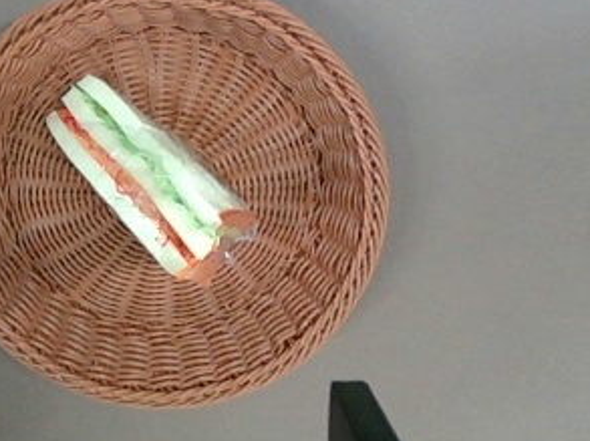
[request] If a sorter got both items wrong, which would it have put in the 'large' bin: the sandwich seen at (188, 218) or the reddish-brown wicker basket seen at (210, 57)?
[reply] the sandwich
[request] Should the robot plan a wider path for the sandwich seen at (188, 218) than for the reddish-brown wicker basket seen at (210, 57)?
[reply] no
